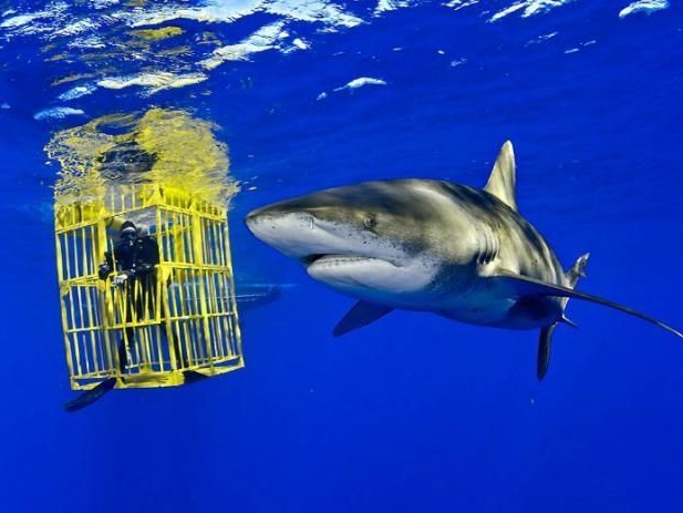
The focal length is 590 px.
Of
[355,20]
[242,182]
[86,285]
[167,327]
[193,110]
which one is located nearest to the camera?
[167,327]

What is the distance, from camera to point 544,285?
4306mm

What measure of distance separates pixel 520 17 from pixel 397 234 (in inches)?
346

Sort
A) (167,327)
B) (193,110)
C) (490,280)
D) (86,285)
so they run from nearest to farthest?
(490,280) → (167,327) → (86,285) → (193,110)

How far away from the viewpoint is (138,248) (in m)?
8.04

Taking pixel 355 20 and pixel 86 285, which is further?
pixel 355 20

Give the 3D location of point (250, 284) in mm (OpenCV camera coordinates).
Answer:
(-3981, 1216, 26222)

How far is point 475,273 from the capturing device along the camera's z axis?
426 centimetres

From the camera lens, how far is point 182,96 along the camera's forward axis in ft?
37.1

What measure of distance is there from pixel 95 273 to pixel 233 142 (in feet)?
23.3

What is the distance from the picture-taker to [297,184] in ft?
65.5

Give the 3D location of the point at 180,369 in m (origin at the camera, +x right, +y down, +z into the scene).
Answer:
(-1.89, 1.33, 7.07)

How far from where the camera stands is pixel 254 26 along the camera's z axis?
951 cm

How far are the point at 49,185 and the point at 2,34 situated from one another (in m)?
8.71

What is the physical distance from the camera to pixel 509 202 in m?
6.37

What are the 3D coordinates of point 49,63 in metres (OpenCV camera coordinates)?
(-4.67, -3.08, 9.64)

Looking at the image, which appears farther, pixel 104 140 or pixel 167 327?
pixel 104 140

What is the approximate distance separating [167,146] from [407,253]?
1098 cm

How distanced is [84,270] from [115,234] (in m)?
1.90

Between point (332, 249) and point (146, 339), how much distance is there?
16.1 feet

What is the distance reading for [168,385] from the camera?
682 cm

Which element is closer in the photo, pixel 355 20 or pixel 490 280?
pixel 490 280

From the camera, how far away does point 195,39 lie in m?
9.38
